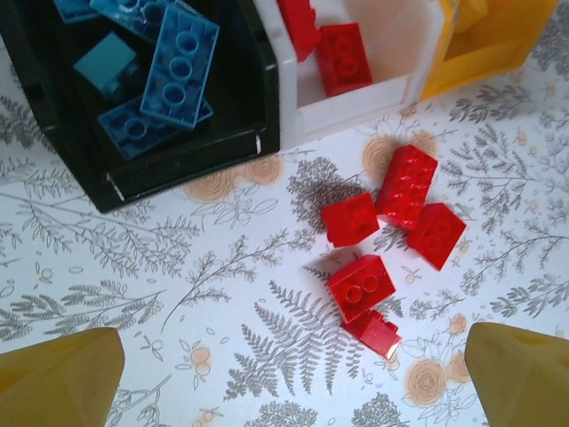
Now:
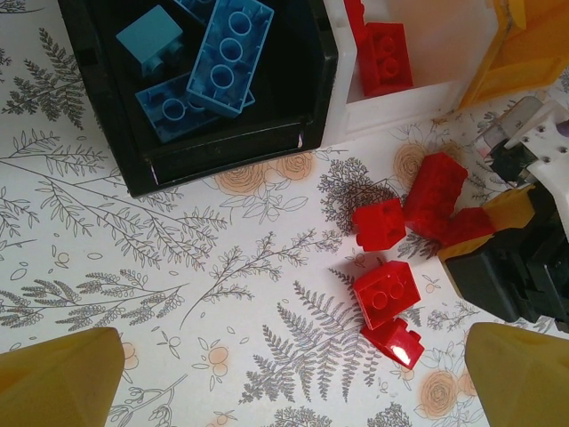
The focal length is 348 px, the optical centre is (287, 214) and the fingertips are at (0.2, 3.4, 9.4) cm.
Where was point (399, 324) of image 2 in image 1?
[374, 316]
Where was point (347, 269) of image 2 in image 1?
[322, 265]
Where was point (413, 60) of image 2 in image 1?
[373, 56]
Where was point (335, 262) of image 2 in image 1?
[310, 260]
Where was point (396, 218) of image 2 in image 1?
[366, 213]
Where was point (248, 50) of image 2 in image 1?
[199, 66]
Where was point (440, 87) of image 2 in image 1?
[397, 81]
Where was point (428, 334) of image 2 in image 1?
[412, 324]
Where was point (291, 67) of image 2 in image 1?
[243, 77]
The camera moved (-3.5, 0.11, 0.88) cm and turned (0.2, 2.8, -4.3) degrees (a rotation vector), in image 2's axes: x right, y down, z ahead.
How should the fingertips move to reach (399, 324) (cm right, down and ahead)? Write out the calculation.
Match in image 1: (374, 316)
Lens distortion: small
Without the rotation = (374, 316) rotated by (-0.2, -2.8, 4.3) degrees = (348, 322)
Disparity in x = 348 - 399 = -51 px
Pixels from centre = 348 - 287 = 61 px
Depth = (focal length * move right - pixels from centre * move ahead) / disparity = (348 * (-3.5) - 61 * 0.88) / (-51) = (-1218 - 53.68) / (-51) = -1271.68 / (-51) = 24.9 cm
Right of the camera = (x - centre x) * depth / focal length = (399 - 287) * 24.9 / 348 = 8.0 cm
Down from the camera = (y - centre y) * depth / focal length = (324 - 214) * 24.9 / 348 = 7.9 cm
From the fingertips = (right, down, depth) - fingertips = (8.0, 7.9, 24.9) - (0.2, 3.4, 9.4) = (7.8, 4.5, 15.5) cm
Between the fingers? no
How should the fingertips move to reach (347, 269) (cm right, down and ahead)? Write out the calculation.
Match in image 1: (322, 265)
Lens distortion: small
Without the rotation = (322, 265) rotated by (-0.2, -2.8, 4.3) degrees = (301, 268)
Disparity in x = 301 - 347 = -46 px
Pixels from centre = 301 - 287 = 14 px
Depth = (focal length * move right - pixels from centre * move ahead) / disparity = (348 * (-3.5) - 14 * 0.88) / (-46) = (-1218 - 12.32) / (-46) = -1230.32 / (-46) = 26.7 cm
Right of the camera = (x - centre x) * depth / focal length = (347 - 287) * 26.7 / 348 = 4.6 cm
Down from the camera = (y - centre y) * depth / focal length = (269 - 214) * 26.7 / 348 = 4.2 cm
From the fingertips = (right, down, depth) - fingertips = (4.6, 4.2, 26.7) - (0.2, 3.4, 9.4) = (4.4, 0.8, 17.3) cm
Between the fingers? no
